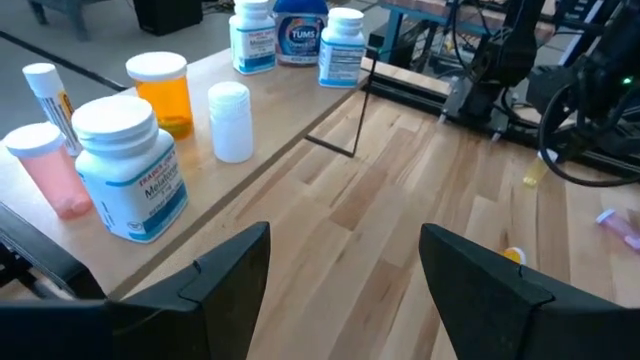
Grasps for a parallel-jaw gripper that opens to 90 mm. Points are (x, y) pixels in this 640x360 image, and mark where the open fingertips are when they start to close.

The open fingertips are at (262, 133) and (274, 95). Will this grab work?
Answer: No

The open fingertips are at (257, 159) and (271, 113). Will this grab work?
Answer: No

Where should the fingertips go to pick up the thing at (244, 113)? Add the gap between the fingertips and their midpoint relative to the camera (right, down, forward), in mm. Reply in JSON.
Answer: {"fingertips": [[197, 126], [264, 122]], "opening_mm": 54, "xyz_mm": [-75, -48, 268]}

